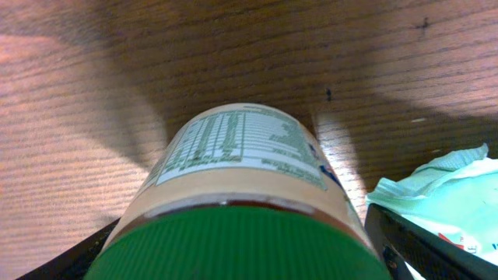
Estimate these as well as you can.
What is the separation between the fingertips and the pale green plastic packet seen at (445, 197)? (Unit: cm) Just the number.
7.3
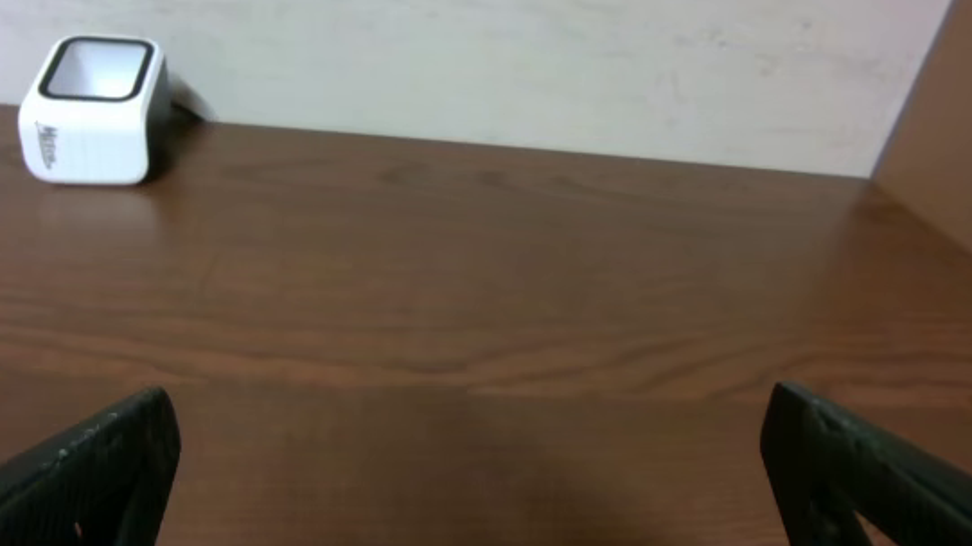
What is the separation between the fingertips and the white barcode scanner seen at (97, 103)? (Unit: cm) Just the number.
44.4
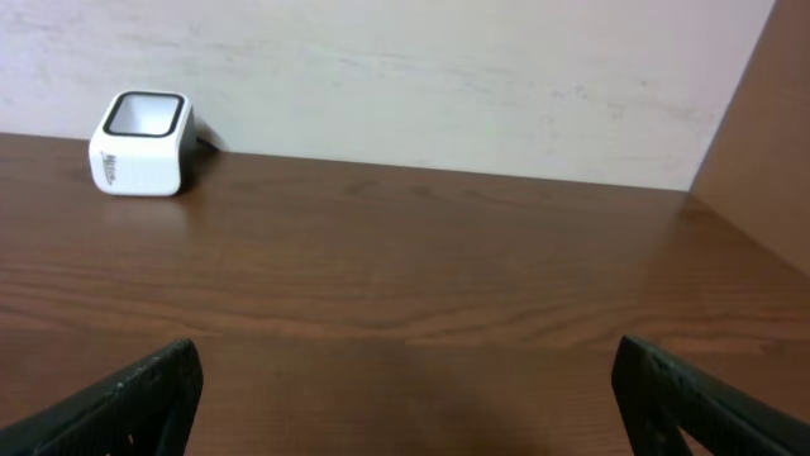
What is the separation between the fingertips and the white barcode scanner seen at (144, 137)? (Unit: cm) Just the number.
44.4
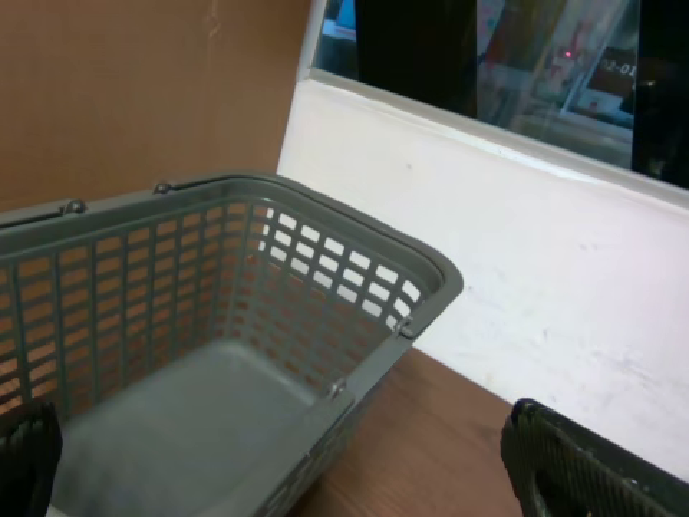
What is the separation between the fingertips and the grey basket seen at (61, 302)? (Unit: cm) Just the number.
38.4
